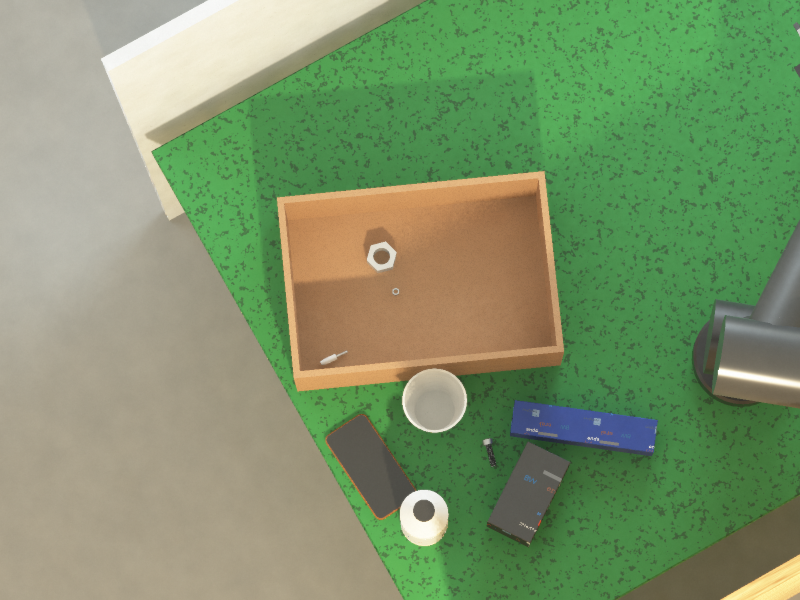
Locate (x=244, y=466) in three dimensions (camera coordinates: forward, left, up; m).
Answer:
(5.029, 0.253, -0.271)

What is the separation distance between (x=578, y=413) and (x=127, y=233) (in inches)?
40.88

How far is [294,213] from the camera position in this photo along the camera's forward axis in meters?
4.437

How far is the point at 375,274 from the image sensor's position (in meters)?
4.463

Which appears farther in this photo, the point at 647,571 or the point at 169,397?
the point at 169,397

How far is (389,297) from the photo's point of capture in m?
4.456

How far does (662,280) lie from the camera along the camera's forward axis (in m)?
4.460

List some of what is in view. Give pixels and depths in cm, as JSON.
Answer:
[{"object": "cup", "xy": [434, 400], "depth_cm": 442.8}]

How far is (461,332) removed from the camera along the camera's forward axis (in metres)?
4.446

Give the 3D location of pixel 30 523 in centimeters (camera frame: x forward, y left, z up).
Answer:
(501.6, 60.0, -36.3)

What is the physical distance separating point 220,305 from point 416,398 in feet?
2.443

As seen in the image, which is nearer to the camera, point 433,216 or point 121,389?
point 433,216

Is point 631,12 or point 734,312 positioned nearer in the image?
point 734,312

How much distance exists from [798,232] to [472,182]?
507 mm

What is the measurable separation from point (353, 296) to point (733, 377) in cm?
69.5

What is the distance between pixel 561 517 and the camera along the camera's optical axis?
4399 mm

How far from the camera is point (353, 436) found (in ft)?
14.486

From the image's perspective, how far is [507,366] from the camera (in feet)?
14.441
